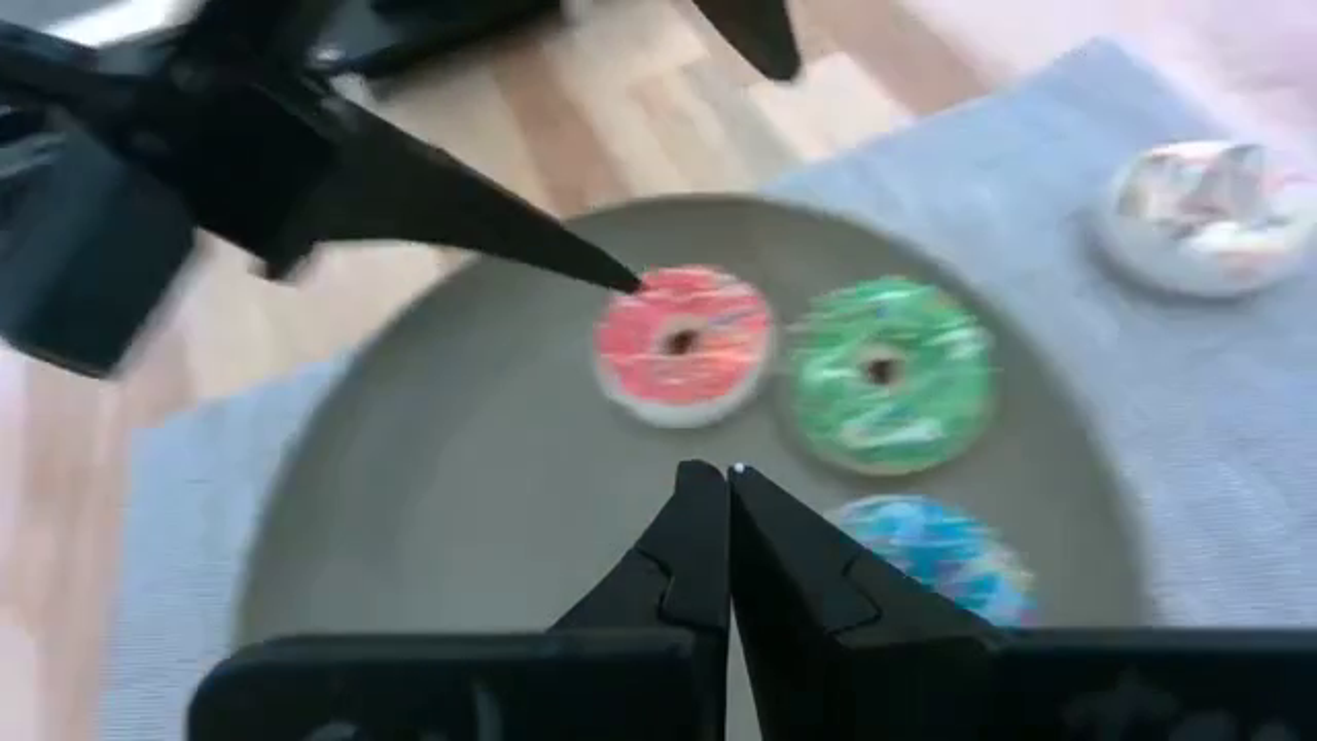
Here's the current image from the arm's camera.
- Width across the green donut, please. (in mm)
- about 47 mm
